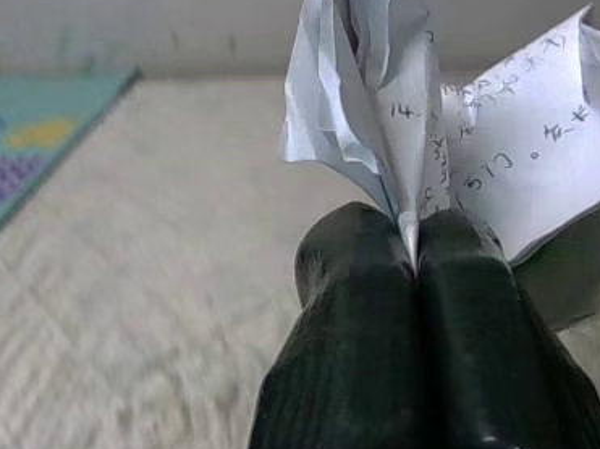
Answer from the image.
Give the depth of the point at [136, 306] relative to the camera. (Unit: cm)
The camera is 75.2 cm from the point at [136, 306].
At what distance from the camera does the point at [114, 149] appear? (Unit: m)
The point at [114, 149] sits about 1.103 m away.
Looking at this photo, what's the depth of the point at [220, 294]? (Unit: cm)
I'd say 75.2 cm.
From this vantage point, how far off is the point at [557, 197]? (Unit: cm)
Estimated at 11.5 cm.
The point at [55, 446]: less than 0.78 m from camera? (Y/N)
Y
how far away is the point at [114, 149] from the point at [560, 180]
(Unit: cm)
Roughly 105.4 cm in a straight line.
